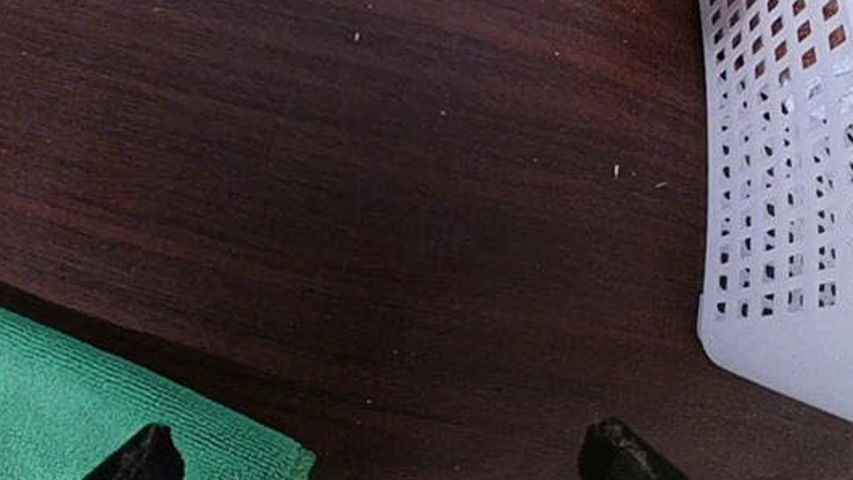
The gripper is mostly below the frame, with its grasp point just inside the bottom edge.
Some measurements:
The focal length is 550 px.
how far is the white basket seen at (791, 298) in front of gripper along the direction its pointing Looks like 38 mm.
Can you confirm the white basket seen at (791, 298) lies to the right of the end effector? yes
